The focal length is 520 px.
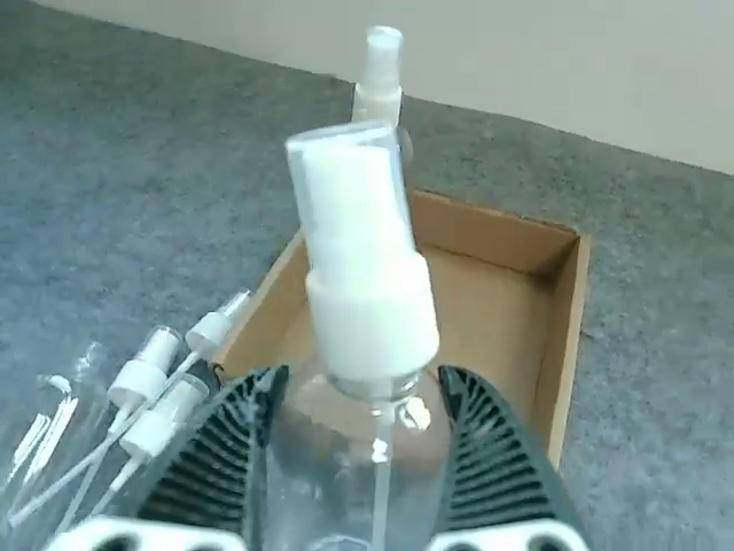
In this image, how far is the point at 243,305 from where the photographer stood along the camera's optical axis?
28.4cm

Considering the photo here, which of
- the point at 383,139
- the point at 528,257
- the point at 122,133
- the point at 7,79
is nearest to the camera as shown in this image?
the point at 383,139

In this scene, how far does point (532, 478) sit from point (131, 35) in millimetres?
588

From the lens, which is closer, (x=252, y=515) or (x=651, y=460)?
(x=252, y=515)

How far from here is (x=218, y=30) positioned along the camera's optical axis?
499 mm

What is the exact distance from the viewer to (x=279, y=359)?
10.94 inches

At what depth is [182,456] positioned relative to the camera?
8.7 centimetres

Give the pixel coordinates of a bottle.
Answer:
(344, 449)

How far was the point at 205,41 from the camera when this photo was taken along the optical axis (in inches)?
20.16

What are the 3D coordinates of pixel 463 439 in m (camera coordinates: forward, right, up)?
(0.098, 0.016, -0.031)

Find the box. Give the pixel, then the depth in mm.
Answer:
(568, 302), 270 mm

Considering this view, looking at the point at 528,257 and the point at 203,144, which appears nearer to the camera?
the point at 528,257

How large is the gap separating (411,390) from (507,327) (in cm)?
20.6

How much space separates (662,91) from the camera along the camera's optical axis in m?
0.390

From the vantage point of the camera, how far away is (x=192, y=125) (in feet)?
1.387

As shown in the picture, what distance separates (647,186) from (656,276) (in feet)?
0.308

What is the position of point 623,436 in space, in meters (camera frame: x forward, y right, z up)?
(0.257, 0.120, -0.080)

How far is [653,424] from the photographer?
0.263 meters

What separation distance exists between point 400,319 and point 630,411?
0.222 m
